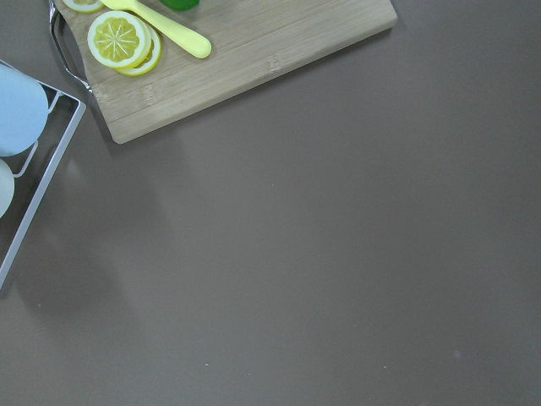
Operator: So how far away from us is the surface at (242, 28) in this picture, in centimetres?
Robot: I'd estimate 41.3 cm.
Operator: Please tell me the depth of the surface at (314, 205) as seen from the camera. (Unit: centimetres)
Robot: It's 42.1 cm away.
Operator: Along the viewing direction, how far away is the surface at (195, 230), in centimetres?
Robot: The camera is 41.7 cm from the surface at (195, 230).
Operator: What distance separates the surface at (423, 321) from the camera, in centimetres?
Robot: Approximately 41.8 cm.
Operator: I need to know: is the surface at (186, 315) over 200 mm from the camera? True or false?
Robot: true
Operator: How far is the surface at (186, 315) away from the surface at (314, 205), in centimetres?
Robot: I'd say 17.8 cm.
